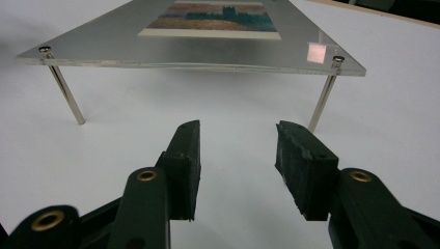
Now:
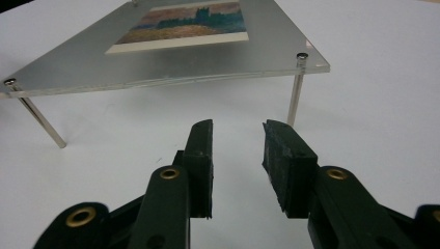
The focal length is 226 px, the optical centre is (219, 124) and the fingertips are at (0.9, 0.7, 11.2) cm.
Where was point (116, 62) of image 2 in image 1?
[147, 44]
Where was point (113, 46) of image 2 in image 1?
[145, 29]
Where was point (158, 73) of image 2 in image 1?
[188, 57]
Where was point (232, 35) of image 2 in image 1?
[264, 34]
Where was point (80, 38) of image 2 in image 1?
[108, 18]
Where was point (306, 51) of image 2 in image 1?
[342, 55]
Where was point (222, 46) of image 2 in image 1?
[254, 41]
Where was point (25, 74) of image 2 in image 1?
[59, 43]
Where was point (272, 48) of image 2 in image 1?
[304, 49]
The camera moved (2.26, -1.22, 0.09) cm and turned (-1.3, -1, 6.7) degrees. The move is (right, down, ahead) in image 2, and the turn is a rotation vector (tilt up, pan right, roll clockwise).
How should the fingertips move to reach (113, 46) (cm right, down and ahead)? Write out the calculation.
Same point in image 1: (145, 29)
Lens distortion: small
With the camera's turn undone = (145, 29) rotated by (1.3, 1, -6.7) degrees = (138, 33)
Disparity in x = 138 - 113 = 25 px
Pixels from centre = 138 - 219 = -81 px
Depth = (focal length * move right - pixels from centre * move ahead) / disparity = (226 * 2.26 - (-81) * 0.09) / 25 = (510.76 - (-7.29)) / 25 = 518.05 / 25 = 20.7 cm
Right of the camera = (x - centre x) * depth / focal length = (113 - 219) * 20.7 / 226 = -9.7 cm
Down from the camera = (y - centre y) * depth / focal length = (46 - 124) * 20.7 / 226 = -7.1 cm
Offset = (right, down, depth) - fingertips = (-9.7, -7.1, 20.7) - (0.9, 0.7, 11.2) = (-10.6, -7.8, 9.5) cm
Is that point where the fingertips would close? no
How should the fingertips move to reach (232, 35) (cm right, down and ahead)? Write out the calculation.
Same point in image 1: (264, 34)
Lens distortion: small
With the camera's turn undone = (264, 34) rotated by (1.3, 1, -6.7) degrees = (257, 23)
Disparity in x = 257 - 232 = 25 px
Pixels from centre = 257 - 219 = 38 px
Depth = (focal length * move right - pixels from centre * move ahead) / disparity = (226 * 2.26 - 38 * 0.09) / 25 = (510.76 - 3.42) / 25 = 507.34 / 25 = 20.3 cm
Right of the camera = (x - centre x) * depth / focal length = (232 - 219) * 20.3 / 226 = 1.2 cm
Down from the camera = (y - centre y) * depth / focal length = (35 - 124) * 20.3 / 226 = -8.0 cm
Offset = (right, down, depth) - fingertips = (1.2, -8.0, 20.3) - (0.9, 0.7, 11.2) = (0.3, -8.7, 9.1) cm
Is that point where the fingertips would close? no
